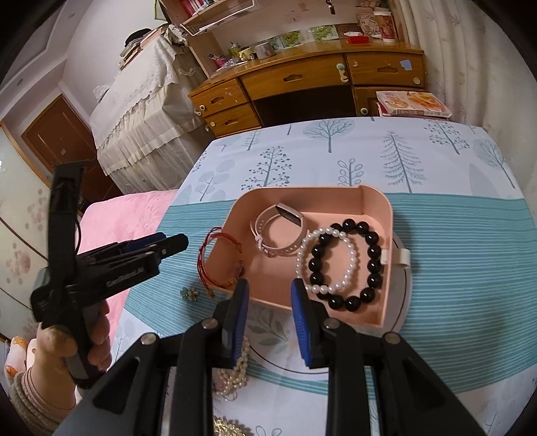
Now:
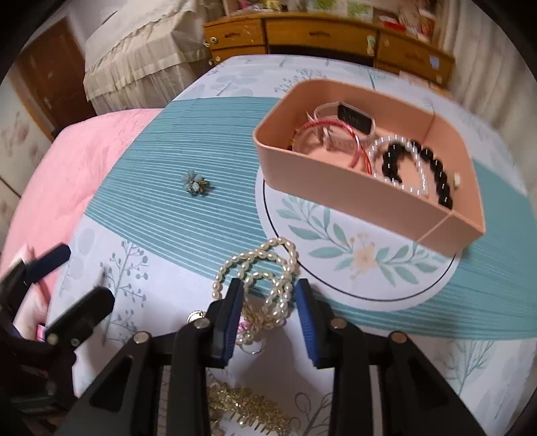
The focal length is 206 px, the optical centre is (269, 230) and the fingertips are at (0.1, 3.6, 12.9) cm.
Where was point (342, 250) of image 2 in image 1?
[280, 339]
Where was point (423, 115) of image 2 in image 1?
[351, 191]
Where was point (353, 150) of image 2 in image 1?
[287, 254]
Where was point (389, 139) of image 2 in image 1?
[315, 233]
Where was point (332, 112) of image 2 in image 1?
[273, 213]
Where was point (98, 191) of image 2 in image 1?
[131, 292]
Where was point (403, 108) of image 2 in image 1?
[331, 191]
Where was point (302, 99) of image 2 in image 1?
[244, 212]
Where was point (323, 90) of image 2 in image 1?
[261, 197]
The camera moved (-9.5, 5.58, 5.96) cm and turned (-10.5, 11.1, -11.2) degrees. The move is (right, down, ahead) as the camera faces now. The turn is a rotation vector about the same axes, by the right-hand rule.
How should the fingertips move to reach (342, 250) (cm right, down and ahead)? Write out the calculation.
In image 1: (280, 339)
Lens distortion: noticeable, but triangulation still works here
Corrected for the turn = (280, 339) rotated by (10.5, -11.1, 11.2) degrees = (224, 292)
Shift in x = 224 − 342 = -118 px
Pixels from centre = 224 − 269 = -45 px
Depth = (focal length × move right − pixels from centre × move ahead) ÷ shift = (206 × (-9.5) − (-45) × 5.96) ÷ (-118) = (-1957 − (-268.2)) ÷ (-118) = -1688.8 ÷ (-118) = 14.3 cm
Right of the camera ≈ 5.3 cm
Down from the camera ≈ 1.4 cm
From the fingertips = (right, down, depth) − fingertips = (5.3, 1.4, 14.3) − (0.1, 3.6, 12.9) = (5.2, -2.2, 1.4) cm
Would closing now pinch that exact spot? no
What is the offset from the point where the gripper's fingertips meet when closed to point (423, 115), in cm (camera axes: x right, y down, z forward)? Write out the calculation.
In image 1: (351, 191)
Lens distortion: too large to triangulate
Depth ≈ 13.9 cm
Right of the camera ≈ 15.6 cm
Down from the camera ≈ -11.7 cm
From the fingertips = (right, down, depth) − fingertips = (15.6, -11.7, 13.9) − (0.1, 3.6, 12.9) = (15.5, -15.3, 1.0) cm
Would closing now pinch that exact spot? no
